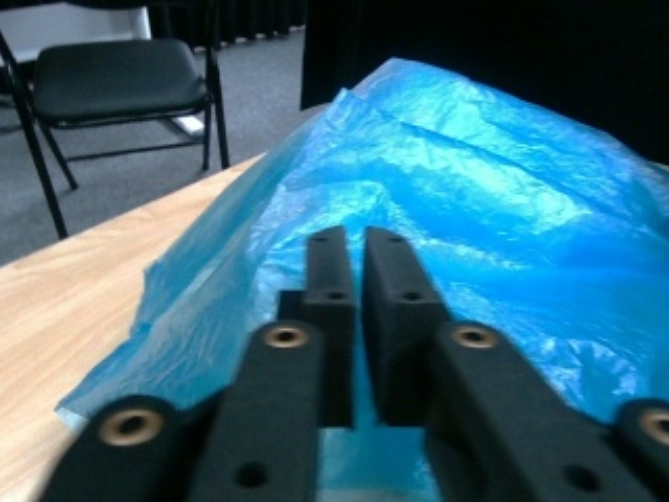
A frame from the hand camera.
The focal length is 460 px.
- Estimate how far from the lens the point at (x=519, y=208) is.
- Approx. 17.2 centimeters.
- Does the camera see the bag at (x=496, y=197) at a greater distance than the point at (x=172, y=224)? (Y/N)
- N.
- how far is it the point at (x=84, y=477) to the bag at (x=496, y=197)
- Approx. 15.9 centimeters.
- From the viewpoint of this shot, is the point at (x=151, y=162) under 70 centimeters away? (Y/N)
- N.
